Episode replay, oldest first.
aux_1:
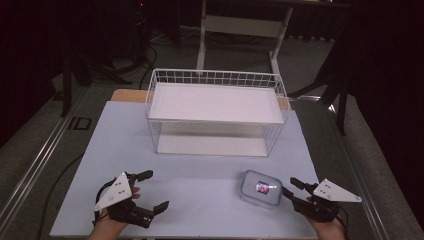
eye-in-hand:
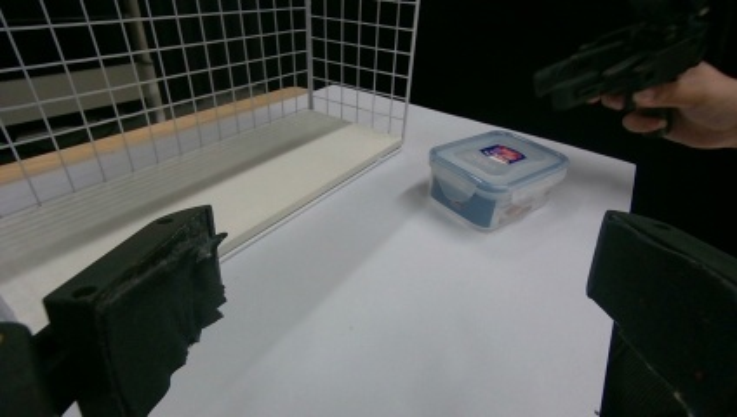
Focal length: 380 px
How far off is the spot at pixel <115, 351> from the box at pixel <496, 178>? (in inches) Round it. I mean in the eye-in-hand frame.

12

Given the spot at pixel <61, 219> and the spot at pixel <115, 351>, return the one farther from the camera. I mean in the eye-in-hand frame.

spot at pixel <61, 219>

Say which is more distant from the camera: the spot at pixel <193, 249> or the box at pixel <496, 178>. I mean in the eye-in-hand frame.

box at pixel <496, 178>

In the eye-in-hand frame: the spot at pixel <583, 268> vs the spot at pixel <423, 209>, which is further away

spot at pixel <423, 209>

